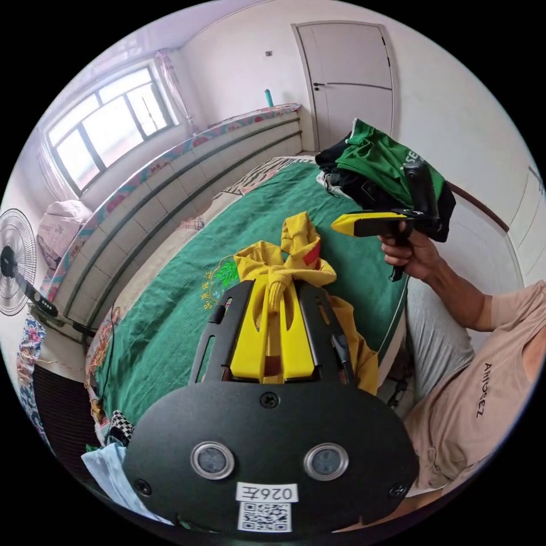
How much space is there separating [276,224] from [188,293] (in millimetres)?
392

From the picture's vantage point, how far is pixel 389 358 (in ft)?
0.95

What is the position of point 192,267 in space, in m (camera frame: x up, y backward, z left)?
(0.042, -0.535, 0.298)

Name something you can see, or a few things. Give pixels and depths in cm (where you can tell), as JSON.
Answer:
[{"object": "yellow hoodie", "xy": [296, 239]}, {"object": "green blanket", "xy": [182, 318], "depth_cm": 44.9}, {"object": "door", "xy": [353, 86]}]

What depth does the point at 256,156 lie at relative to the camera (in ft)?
4.80

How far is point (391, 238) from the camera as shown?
0.630 ft

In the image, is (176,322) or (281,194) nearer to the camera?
(176,322)

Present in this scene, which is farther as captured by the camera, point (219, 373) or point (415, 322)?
point (415, 322)

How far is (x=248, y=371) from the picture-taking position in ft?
0.21

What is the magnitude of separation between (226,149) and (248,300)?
5.402 feet

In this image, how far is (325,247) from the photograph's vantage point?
1.546 feet

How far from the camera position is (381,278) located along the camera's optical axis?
14.80 inches

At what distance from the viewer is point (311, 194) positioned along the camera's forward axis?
2.070 ft

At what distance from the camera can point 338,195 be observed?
0.60 meters

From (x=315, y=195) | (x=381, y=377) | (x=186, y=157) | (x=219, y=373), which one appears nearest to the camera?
(x=219, y=373)

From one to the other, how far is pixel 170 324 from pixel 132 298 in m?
0.33

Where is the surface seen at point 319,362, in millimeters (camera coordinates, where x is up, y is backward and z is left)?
(-38, -65, -20)

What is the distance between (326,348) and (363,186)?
595 mm
